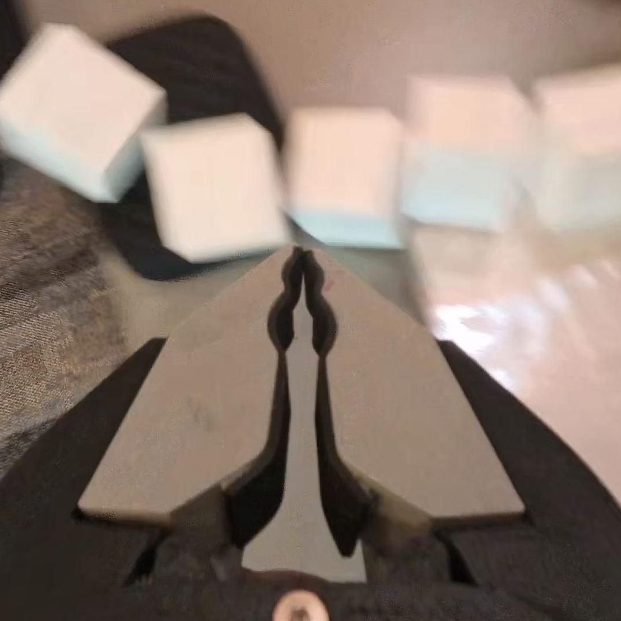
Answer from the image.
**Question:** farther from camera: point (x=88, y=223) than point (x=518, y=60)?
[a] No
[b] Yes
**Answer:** [b] Yes

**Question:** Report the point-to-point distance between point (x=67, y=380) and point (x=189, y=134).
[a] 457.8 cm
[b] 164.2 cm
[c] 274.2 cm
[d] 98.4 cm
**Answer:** [d] 98.4 cm

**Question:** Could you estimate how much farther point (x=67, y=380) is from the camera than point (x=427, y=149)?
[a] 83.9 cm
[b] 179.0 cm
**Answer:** [a] 83.9 cm

